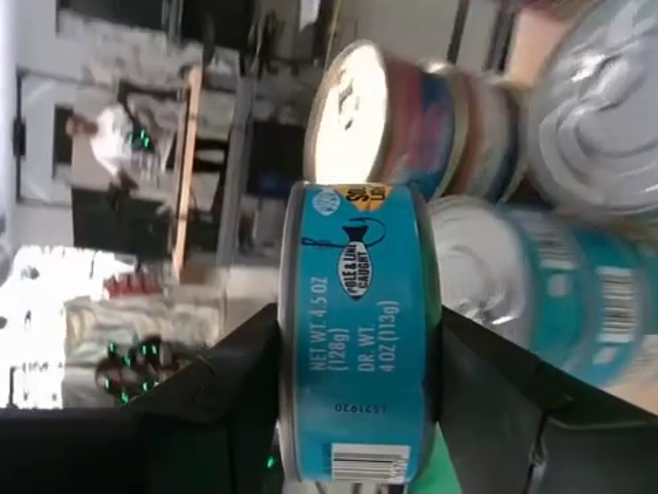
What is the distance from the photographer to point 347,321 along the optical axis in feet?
0.30

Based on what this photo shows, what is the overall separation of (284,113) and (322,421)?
123.16 inches

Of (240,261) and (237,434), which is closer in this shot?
(237,434)

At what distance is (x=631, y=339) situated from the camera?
173 millimetres

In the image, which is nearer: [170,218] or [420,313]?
[420,313]

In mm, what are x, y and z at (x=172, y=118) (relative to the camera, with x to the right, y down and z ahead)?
(-1129, -918, 3138)

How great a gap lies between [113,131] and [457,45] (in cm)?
242.2

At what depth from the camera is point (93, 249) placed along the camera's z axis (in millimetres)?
3320

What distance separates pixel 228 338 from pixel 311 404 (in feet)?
0.07

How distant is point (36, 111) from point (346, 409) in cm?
384.0

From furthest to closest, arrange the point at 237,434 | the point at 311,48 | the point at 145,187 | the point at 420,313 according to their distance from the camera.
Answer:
the point at 145,187
the point at 311,48
the point at 420,313
the point at 237,434

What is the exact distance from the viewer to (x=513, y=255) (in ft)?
0.53

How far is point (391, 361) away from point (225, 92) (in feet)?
10.14

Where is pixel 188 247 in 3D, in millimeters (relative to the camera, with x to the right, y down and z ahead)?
(-948, 6, 2948)

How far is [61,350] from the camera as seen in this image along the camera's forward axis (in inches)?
137.45

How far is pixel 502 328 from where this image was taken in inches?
6.12

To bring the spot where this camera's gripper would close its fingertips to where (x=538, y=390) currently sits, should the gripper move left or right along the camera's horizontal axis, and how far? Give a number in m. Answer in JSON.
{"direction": "right", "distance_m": 0.026}

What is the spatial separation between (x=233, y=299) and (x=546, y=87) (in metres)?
3.91

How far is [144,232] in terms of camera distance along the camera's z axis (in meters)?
3.30

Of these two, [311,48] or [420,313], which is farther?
[311,48]

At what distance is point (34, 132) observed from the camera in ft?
10.32

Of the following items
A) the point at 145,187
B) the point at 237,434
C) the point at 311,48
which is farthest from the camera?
the point at 145,187

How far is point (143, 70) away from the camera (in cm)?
311.6

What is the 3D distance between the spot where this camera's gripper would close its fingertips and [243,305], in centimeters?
395.9

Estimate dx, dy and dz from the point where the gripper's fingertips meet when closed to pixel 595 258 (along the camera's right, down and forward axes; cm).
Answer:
(9.7, -1.6, 6.5)

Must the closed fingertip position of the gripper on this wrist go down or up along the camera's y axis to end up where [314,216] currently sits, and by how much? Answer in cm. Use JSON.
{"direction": "up", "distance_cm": 2.7}

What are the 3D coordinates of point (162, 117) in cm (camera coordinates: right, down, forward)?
(-119.6, -92.7, 312.9)
